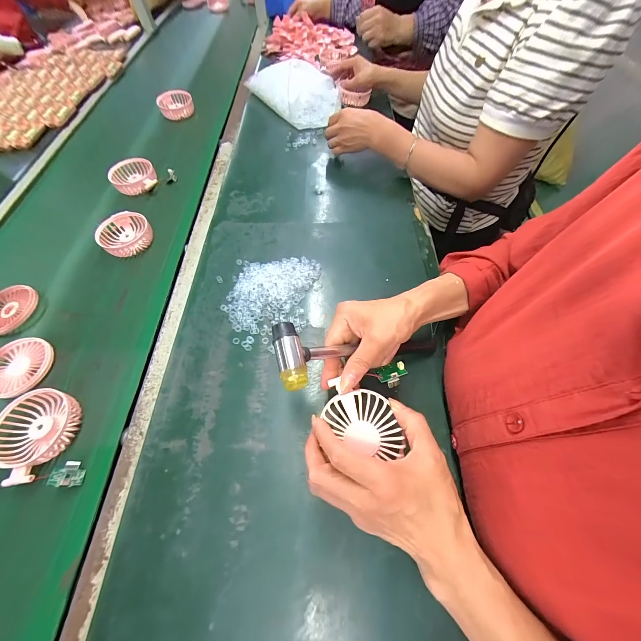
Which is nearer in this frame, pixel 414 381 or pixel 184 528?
pixel 184 528

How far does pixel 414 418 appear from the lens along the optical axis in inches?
9.73

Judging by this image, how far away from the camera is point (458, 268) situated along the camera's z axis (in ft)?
1.113

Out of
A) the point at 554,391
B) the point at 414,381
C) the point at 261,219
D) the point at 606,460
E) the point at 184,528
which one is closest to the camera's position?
the point at 606,460

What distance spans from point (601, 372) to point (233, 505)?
0.352 meters

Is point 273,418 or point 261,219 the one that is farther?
point 261,219

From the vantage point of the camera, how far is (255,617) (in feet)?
0.838

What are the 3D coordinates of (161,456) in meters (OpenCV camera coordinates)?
(-0.191, 0.163, 0.325)

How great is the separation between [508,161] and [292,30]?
0.889m

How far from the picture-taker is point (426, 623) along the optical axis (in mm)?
249

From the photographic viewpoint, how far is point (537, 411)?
21.1cm

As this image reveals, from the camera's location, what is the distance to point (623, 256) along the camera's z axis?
19.3cm

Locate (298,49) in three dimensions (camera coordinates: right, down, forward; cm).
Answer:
(-6.8, -85.2, 85.1)

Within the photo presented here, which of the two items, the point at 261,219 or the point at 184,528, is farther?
the point at 261,219

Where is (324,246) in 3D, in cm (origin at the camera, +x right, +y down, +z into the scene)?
(0.8, -13.3, 48.9)

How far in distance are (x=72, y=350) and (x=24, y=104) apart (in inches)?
32.50

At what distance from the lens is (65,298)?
1.422 ft

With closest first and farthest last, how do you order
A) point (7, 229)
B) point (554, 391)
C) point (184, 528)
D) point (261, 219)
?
1. point (554, 391)
2. point (184, 528)
3. point (261, 219)
4. point (7, 229)

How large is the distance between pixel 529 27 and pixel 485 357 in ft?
1.568

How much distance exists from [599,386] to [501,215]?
0.631 m

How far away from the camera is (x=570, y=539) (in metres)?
0.181

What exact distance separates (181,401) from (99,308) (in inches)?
9.09

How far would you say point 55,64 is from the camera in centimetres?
80.6
